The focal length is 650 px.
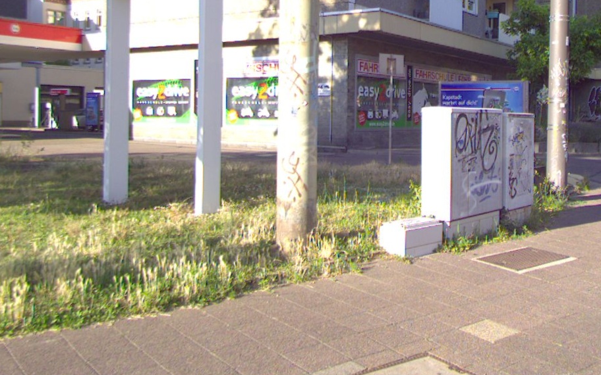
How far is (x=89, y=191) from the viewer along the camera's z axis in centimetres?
929

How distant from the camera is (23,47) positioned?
91.4 ft

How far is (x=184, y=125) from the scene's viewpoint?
25020 millimetres

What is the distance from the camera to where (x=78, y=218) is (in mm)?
7488

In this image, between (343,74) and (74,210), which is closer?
(74,210)

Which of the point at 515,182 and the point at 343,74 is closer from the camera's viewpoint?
the point at 515,182

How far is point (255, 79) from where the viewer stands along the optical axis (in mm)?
22717

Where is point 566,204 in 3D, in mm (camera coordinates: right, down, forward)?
(3898, 265, 9265)

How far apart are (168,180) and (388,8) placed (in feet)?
36.5

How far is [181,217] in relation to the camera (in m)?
6.91

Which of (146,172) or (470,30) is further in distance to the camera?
(470,30)

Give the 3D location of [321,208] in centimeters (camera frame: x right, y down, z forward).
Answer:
(26, 23, 759)

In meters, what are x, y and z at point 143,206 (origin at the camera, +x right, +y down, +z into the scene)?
(-1.81, 0.20, 8.10)

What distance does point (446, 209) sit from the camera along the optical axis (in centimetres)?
657

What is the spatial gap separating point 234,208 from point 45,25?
2206 cm

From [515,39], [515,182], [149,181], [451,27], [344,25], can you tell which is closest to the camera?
[515,182]

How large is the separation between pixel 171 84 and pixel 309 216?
1953 cm

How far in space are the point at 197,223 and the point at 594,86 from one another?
37.6 meters

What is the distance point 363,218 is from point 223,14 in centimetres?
278

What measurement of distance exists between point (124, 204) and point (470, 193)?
410 cm

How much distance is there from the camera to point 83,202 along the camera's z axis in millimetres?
8355

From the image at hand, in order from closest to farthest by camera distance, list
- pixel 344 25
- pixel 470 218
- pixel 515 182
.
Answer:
pixel 470 218, pixel 515 182, pixel 344 25

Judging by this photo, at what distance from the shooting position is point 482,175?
695 cm
